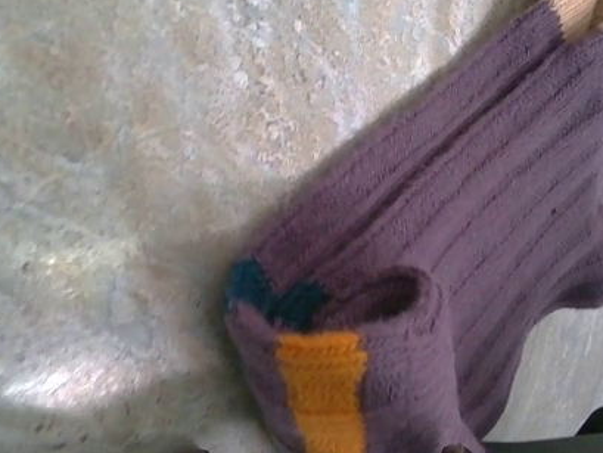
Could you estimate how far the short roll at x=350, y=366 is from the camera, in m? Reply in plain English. Seen from the camera, the short roll at x=350, y=366 lies at a depth of 0.085 m.
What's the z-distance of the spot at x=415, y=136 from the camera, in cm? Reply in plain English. The spot at x=415, y=136 appears at a camera distance of 11.3 cm.
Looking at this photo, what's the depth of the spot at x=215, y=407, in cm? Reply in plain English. From the lens, the spot at x=215, y=407 is about 9.4 cm away.
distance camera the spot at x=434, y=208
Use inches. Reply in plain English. The spot at x=434, y=208 sits 4.6 in from the camera.
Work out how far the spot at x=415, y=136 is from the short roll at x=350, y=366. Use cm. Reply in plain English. Taking depth into account, the spot at x=415, y=136 and the short roll at x=350, y=366 are 5.0 cm apart.
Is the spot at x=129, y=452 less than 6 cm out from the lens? nope
